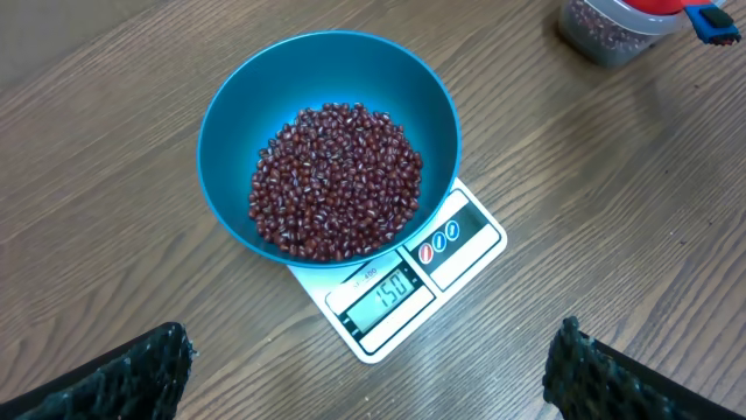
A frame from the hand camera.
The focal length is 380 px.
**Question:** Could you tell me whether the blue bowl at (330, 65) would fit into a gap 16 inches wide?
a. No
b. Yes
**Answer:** b.

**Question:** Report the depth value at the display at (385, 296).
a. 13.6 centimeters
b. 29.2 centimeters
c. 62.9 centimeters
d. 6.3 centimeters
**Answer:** b.

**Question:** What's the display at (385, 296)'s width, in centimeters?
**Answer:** 2.2 centimeters.

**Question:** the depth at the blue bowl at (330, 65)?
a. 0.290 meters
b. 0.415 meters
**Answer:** a.

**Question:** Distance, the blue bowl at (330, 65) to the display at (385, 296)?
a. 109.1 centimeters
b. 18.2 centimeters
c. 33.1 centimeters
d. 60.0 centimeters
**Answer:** b.

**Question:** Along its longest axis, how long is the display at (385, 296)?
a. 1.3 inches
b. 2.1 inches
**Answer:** b.

